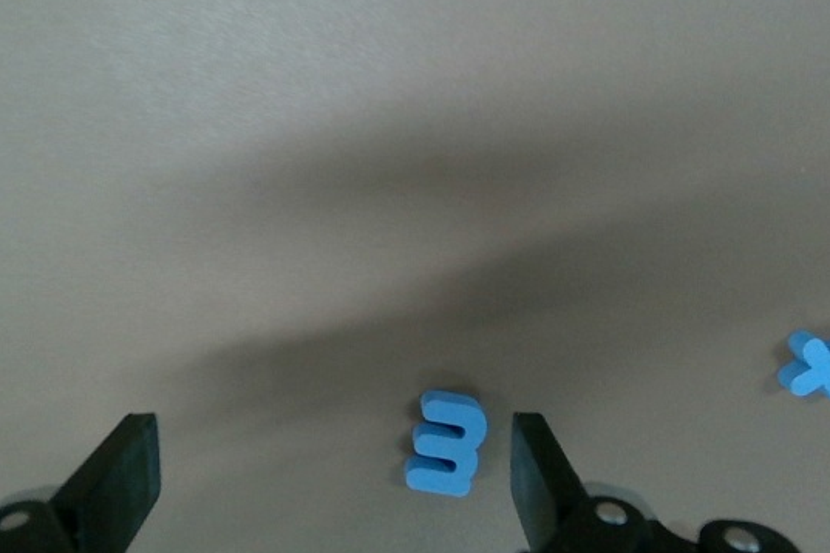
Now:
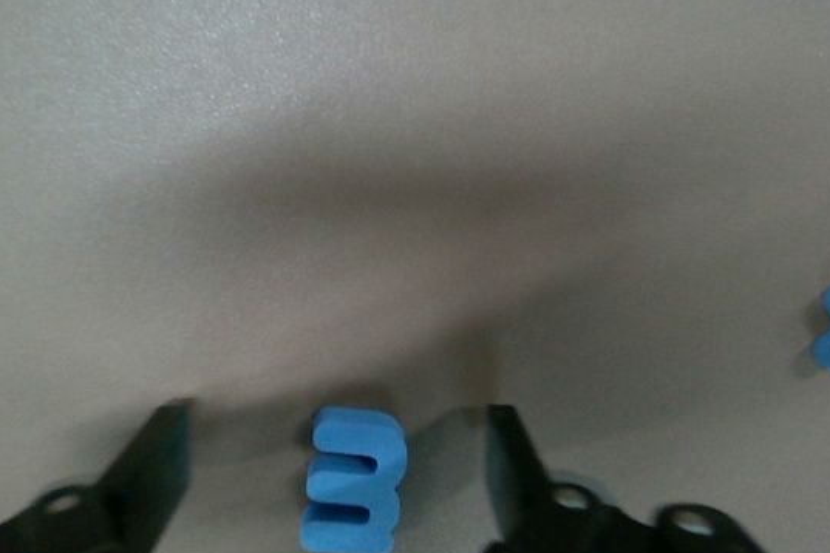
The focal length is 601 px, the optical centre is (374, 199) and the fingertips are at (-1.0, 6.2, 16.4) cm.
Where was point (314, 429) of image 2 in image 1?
[423, 405]
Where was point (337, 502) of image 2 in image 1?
[435, 456]
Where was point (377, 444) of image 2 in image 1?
[466, 418]
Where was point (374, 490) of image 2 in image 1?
[461, 450]
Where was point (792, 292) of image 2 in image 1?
[765, 333]
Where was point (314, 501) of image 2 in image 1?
[419, 454]
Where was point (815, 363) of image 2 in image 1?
[778, 384]
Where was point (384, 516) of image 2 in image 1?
[465, 468]
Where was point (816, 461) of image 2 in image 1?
[772, 453]
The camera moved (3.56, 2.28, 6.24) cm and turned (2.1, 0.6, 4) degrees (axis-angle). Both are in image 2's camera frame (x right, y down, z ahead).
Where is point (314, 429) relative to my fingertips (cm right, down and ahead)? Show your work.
In image 1: (423, 405)
Lens distortion: small
Corrected for the turn = (423, 405) rotated by (-2.1, -0.6, -4) degrees = (432, 426)
Disparity in x = 432 - 314 = 118 px
Pixels from centre = 432 - 374 = 58 px
Depth = (focal length * move right - pixels from centre * move ahead) / disparity = (601 * 3.56 - 58 * 6.24) / 118 = (2139.56 - 361.92) / 118 = 1777.64 / 118 = 15.1 cm
Right of the camera = (x - centre x) * depth / focal length = (314 - 374) * 15.1 / 601 = -1.5 cm
Down from the camera = (y - centre y) * depth / focal length = (429 - 199) * 15.1 / 601 = 5.8 cm
Offset = (right, down, depth) - fingertips = (-1.5, 5.8, 15.1) - (-1.0, 6.2, 16.4) = (-0.5, -0.4, -1.3) cm
Would closing now pinch that exact spot? yes
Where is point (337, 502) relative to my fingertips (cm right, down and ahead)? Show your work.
In image 1: (435, 456)
Lens distortion: small
Corrected for the turn = (435, 456) rotated by (-2.1, -0.6, -4) degrees = (448, 477)
Disparity in x = 448 - 337 = 111 px
Pixels from centre = 448 - 374 = 74 px
Depth = (focal length * move right - pixels from centre * move ahead) / disparity = (601 * 3.56 - 74 * 6.24) / 111 = (2139.56 - 461.76) / 111 = 1677.8 / 111 = 15.1 cm
Right of the camera = (x - centre x) * depth / focal length = (337 - 374) * 15.1 / 601 = -0.9 cm
Down from the camera = (y - centre y) * depth / focal length = (502 - 199) * 15.1 / 601 = 7.6 cm
Offset = (right, down, depth) - fingertips = (-0.9, 7.6, 15.1) - (-1.0, 6.2, 16.4) = (0.1, 1.4, -1.3) cm
Would closing now pinch that exact spot? maybe
